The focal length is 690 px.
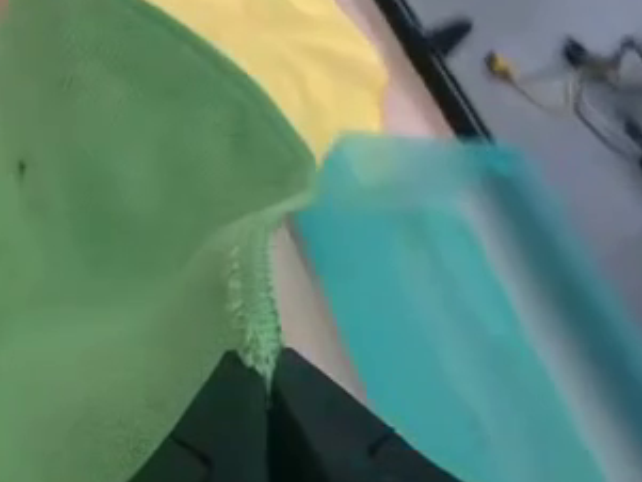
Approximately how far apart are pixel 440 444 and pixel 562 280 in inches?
6.67

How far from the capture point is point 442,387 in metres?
0.462

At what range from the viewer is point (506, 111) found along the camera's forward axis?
2.810 metres

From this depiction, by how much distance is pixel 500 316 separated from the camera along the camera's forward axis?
53.5cm

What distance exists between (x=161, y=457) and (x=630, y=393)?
491 millimetres

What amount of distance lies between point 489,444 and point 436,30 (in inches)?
15.78

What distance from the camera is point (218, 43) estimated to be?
52.6cm

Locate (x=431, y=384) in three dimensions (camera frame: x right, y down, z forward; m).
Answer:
(0.067, 0.091, 0.458)

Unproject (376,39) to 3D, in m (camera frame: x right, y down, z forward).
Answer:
(0.048, -0.188, 0.675)

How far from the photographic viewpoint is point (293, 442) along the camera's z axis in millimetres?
78

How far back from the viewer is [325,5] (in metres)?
0.640

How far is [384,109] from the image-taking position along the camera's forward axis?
0.615 m

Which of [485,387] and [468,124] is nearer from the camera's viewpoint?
[485,387]

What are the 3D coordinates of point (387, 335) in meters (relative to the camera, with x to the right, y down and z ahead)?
(0.040, 0.061, 0.461)

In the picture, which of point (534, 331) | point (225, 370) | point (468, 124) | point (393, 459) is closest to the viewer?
point (393, 459)

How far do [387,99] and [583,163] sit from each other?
7.984 feet

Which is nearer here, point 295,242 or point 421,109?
point 295,242

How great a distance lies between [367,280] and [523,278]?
0.140 metres

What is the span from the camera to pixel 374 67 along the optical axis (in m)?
0.622

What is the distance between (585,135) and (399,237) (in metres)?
2.720

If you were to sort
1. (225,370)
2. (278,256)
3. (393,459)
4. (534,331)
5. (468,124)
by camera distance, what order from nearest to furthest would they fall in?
(393,459)
(225,370)
(278,256)
(534,331)
(468,124)

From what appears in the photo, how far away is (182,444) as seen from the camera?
7.1 centimetres

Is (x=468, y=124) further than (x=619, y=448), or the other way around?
(x=468, y=124)
